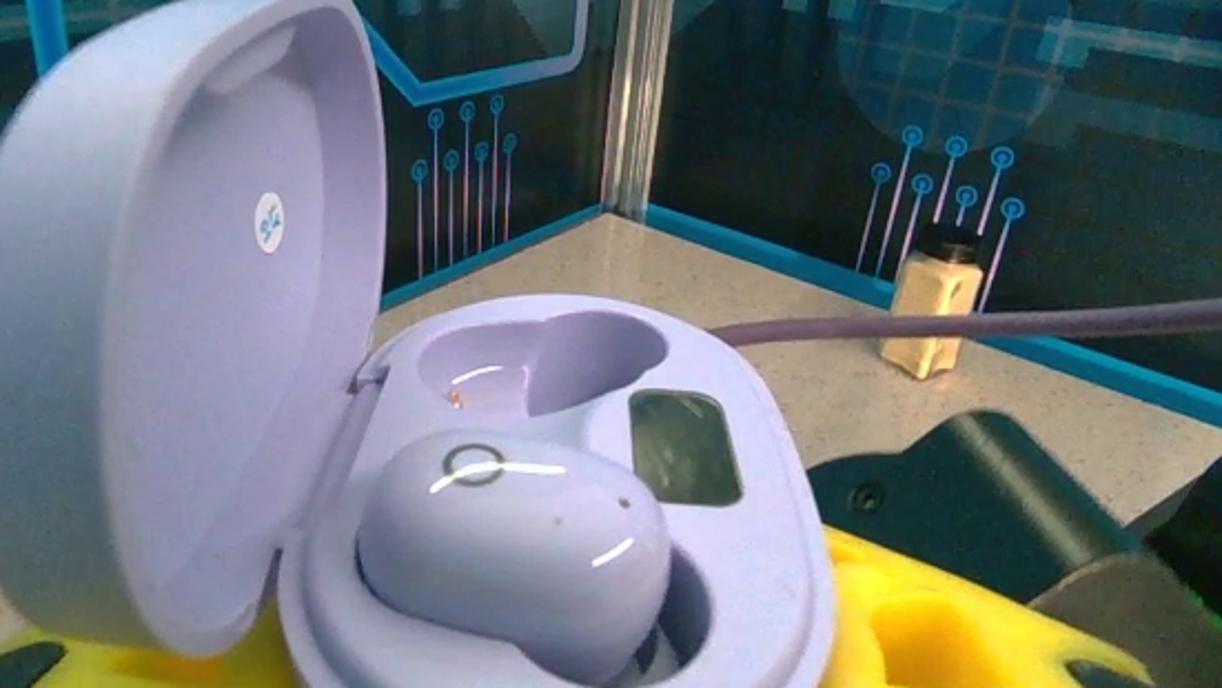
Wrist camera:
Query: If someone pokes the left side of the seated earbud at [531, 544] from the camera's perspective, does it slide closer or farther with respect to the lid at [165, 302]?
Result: farther
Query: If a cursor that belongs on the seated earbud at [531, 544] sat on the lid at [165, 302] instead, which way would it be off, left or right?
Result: left
